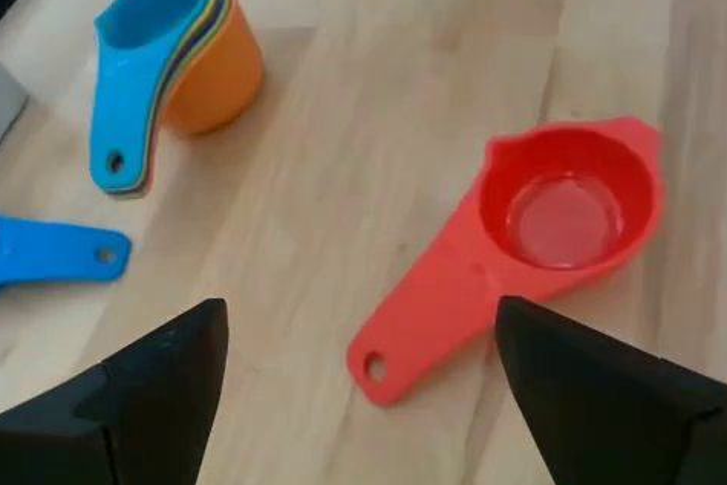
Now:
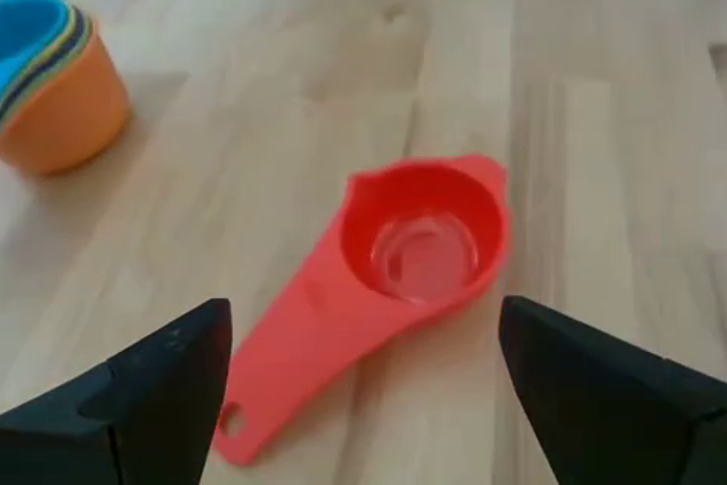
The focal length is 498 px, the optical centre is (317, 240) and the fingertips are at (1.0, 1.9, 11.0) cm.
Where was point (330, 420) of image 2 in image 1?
[464, 369]
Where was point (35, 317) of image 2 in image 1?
[198, 266]
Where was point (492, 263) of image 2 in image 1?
[635, 235]
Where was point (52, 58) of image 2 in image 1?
[201, 32]
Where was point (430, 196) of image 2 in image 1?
[574, 159]
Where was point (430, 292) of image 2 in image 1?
[570, 258]
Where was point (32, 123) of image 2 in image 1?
[186, 92]
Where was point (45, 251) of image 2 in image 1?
[200, 206]
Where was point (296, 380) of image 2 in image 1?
[436, 336]
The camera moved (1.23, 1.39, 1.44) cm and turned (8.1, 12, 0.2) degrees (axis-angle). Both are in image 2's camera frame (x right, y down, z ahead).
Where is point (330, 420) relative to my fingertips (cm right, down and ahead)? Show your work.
Same point in image 1: (464, 369)
Lens distortion: small, but there's too little parallax to triangulate reliably
Depth by eye ≈ 17.0 cm
Right of the camera = (x − centre x) × depth / focal length = (330 − 317) × 17.0 / 498 = 0.4 cm
Down from the camera = (y − centre y) × depth / focal length = (420 − 240) × 17.0 / 498 = 6.1 cm
From the fingertips = (right, down, depth) − fingertips = (0.4, 6.1, 17.0) − (1.0, 1.9, 11.0) = (-0.6, 4.2, 6.0) cm
Between the fingers? no
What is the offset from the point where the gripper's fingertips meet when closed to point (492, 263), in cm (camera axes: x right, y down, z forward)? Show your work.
Same point in image 1: (635, 235)
Lens distortion: small
Corrected for the turn = (635, 235) rotated by (-8.1, -12, -0.2) degrees = (506, 302)
Parallax in y = 302 − 263 = 39 px
Pixels from centre = 302 − 240 = 62 px
Depth = (focal length × move down − pixels from centre × move ahead) / parallax = (498 × 1.39 − 62 × 1.44) / 39 = (692.22 − 89.28) / 39 = 602.94 / 39 = 15.5 cm
Right of the camera = (x − centre x) × depth / focal length = (492 − 317) × 15.5 / 498 = 5.4 cm
Down from the camera = (y − centre y) × depth / focal length = (263 − 240) × 15.5 / 498 = 0.7 cm
From the fingertips = (right, down, depth) − fingertips = (5.4, 0.7, 15.5) − (1.0, 1.9, 11.0) = (4.4, -1.2, 4.5) cm
Between the fingers? no
